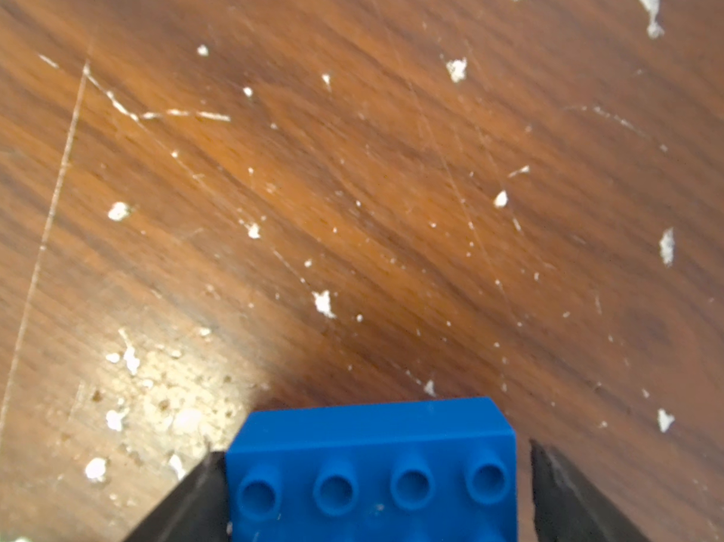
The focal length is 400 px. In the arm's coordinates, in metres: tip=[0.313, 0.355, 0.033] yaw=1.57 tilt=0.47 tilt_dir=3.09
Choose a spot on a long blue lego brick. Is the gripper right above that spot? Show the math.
Long blue lego brick: pixel (373, 492)
Spot straight below the gripper: (372, 477)
Error right in the image ≈ 0.000 m
Error up in the image ≈ 0.003 m
Image right, in the arm's axes = (cos(yaw), sin(yaw)) = (cos(1.57), sin(1.57)) = (0.001, 1.000)
Image up, in the arm's axes = (-sin(yaw), cos(yaw)) = (-1.000, 0.001)
Move = error right × image right + error up × image up = 0.000 × (0.001, 1.000) + 0.003 × (-1.000, 0.001) = (-0.003, 0.000) m
Goal = tip + move = (0.313, 0.355) + (-0.003, 0.000) = (0.310, 0.355) m
Length of the move = √((-0.003)² + 0.000²) = 0.003 m
Lined up (within 0.02 m)? 0.003 < 0.02, so yes
